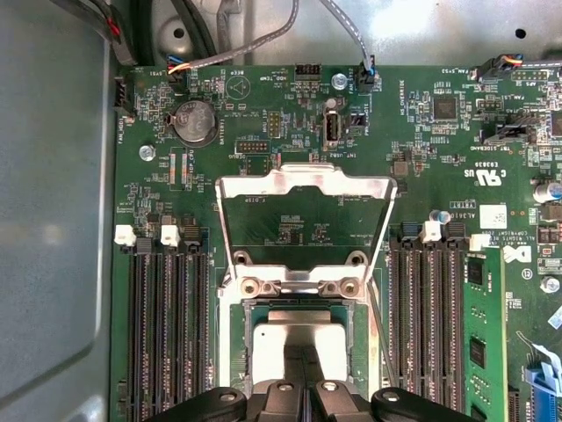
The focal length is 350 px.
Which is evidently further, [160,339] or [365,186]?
[160,339]

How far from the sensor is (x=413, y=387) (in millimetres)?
161

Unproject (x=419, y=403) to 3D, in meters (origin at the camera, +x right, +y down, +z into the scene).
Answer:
(0.038, 0.052, 0.095)

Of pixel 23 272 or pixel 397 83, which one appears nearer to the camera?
pixel 23 272

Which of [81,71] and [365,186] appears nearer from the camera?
[365,186]

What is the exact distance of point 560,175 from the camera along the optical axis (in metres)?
0.17

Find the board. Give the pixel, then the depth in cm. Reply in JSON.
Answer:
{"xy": [421, 176], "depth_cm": 16.9}

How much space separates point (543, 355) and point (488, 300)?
5.5 cm

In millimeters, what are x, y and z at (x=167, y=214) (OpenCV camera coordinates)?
(-56, 0, 170)

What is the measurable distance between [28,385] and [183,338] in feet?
0.20

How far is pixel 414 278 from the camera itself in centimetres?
16.3

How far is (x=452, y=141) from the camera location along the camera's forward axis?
169 mm

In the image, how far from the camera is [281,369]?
0.514 ft

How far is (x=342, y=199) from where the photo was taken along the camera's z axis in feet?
0.55

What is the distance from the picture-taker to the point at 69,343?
0.14 metres

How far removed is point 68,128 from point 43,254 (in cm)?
5.1

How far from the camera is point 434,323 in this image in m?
0.16

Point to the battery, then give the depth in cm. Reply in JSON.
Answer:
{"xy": [195, 121], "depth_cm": 16.5}

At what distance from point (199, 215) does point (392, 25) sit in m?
0.14
